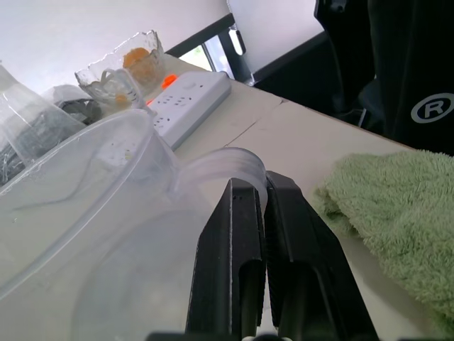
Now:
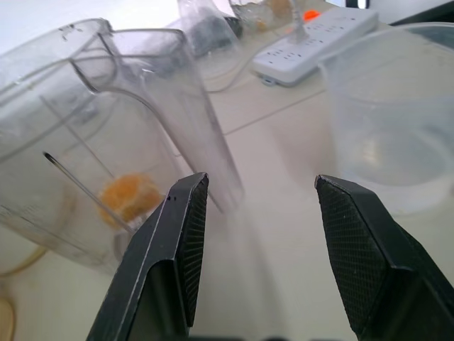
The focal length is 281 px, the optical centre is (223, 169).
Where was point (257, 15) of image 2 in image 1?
[108, 92]
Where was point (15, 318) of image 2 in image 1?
out of view
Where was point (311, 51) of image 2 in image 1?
[158, 134]
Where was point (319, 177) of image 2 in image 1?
on the gripper
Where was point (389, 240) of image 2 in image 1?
on the gripper
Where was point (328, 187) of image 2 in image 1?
on the gripper
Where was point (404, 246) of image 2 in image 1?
on the gripper
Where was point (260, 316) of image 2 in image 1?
out of view
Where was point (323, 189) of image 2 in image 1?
on the gripper
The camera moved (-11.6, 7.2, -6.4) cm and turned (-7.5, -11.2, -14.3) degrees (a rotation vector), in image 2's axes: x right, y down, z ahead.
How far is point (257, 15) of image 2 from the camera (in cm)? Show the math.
Match in image 1: (108, 92)
Lens distortion: small
Without the rotation = (108, 92) rotated by (7.5, 11.2, 14.3) degrees = (190, 36)
Shift in x = 190 - 257 = -67 px
Pixels from centre = 190 - 223 = -33 px
Depth = (focal length · move right - pixels from centre · move ahead) / shift = (281 · (-11.6) - (-33) · (-6.4)) / (-67) = (-3259.6 - 211.2) / (-67) = -3470.8 / (-67) = 51.8 cm
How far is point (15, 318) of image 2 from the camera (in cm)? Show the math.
Match in image 1: out of view, so can't triangulate
Estimated depth ≈ 25.0 cm
